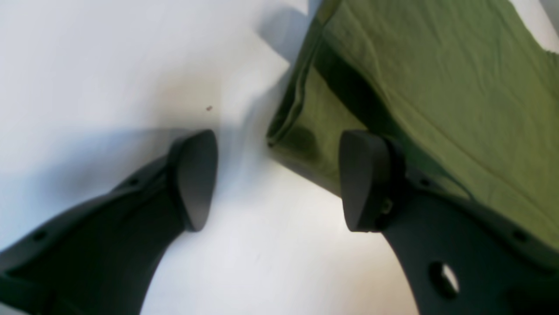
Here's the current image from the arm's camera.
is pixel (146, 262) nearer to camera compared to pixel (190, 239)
Yes
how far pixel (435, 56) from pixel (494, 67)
10.7 cm
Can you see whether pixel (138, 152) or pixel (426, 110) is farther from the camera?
Pixel (426, 110)
